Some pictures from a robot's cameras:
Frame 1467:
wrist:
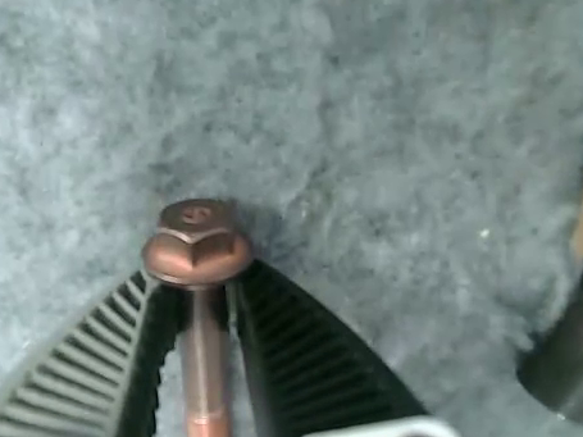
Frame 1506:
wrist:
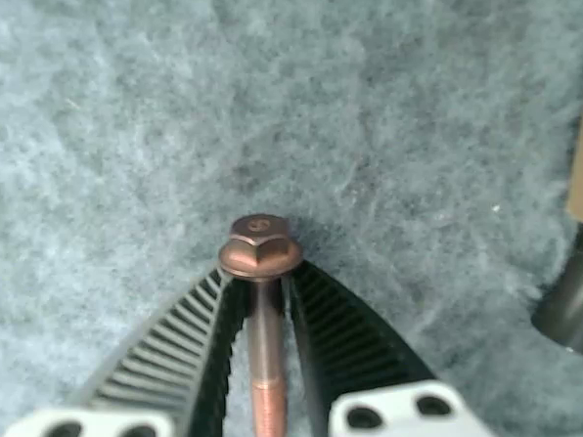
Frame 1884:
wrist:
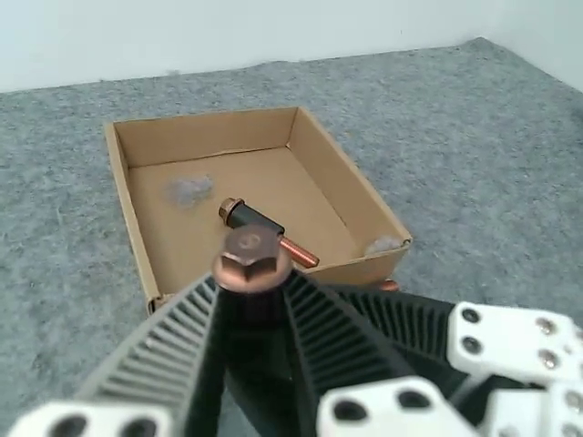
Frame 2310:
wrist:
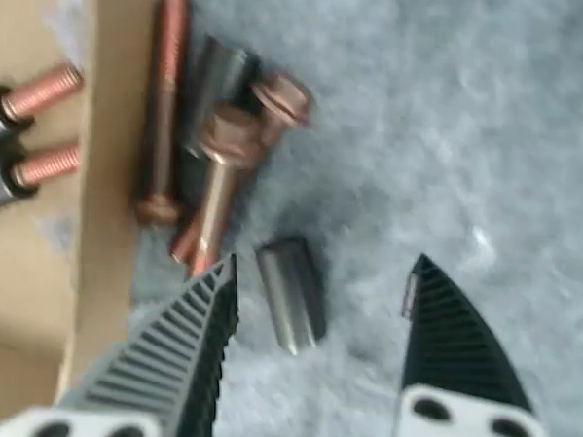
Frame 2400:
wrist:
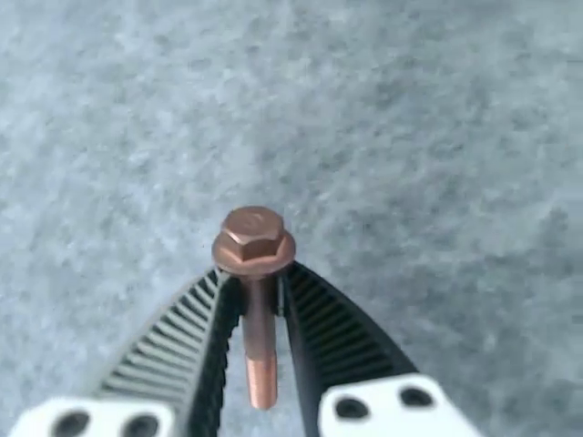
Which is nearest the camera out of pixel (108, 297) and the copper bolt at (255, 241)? the copper bolt at (255, 241)
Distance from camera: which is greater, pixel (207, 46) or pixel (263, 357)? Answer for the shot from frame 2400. pixel (207, 46)
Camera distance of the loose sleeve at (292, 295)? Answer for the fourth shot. 15.1 cm
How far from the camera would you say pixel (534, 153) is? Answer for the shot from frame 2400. 13.9 cm
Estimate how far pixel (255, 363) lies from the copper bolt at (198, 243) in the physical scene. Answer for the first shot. 2.3 cm
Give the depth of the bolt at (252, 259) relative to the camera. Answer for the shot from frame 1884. 9.8 cm
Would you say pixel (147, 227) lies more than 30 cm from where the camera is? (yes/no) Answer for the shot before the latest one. no
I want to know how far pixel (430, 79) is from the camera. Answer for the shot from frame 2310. 13.5 cm
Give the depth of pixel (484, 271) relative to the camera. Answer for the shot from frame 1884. 28.4 cm
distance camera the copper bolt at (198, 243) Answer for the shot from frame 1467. 10.3 cm
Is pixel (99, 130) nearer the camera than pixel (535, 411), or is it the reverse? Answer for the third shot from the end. pixel (535, 411)
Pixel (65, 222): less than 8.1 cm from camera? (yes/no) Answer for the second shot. no
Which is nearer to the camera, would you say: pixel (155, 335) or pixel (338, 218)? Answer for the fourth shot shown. pixel (155, 335)
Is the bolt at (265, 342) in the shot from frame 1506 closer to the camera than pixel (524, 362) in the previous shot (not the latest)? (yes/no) yes
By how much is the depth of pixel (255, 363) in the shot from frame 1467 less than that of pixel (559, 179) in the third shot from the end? 28.8 cm
